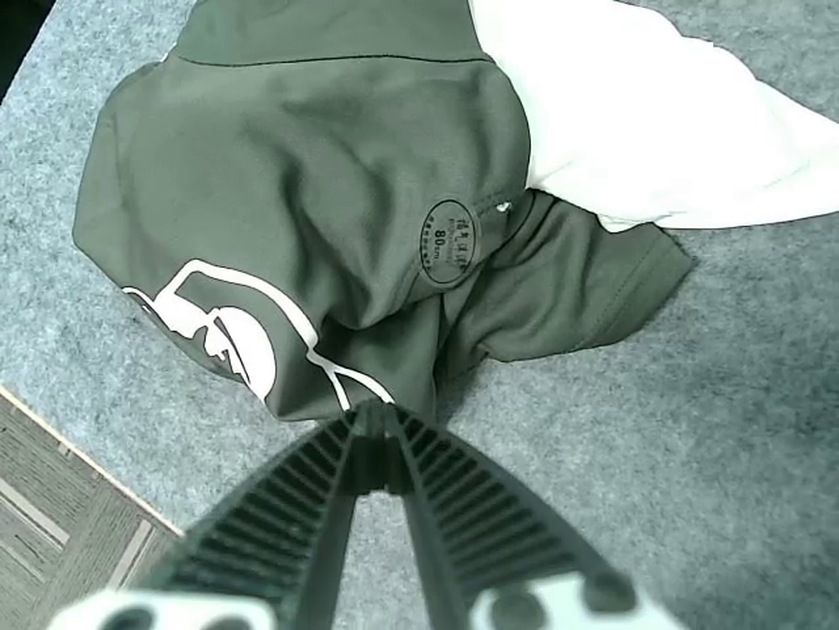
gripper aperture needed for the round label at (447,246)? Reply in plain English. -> The span of the round label at (447,246) from edge to edge is 21mm.
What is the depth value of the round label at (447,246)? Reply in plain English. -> The camera depth at the round label at (447,246) is 225mm.
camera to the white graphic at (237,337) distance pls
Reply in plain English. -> From the lens, the white graphic at (237,337) is about 224mm away.
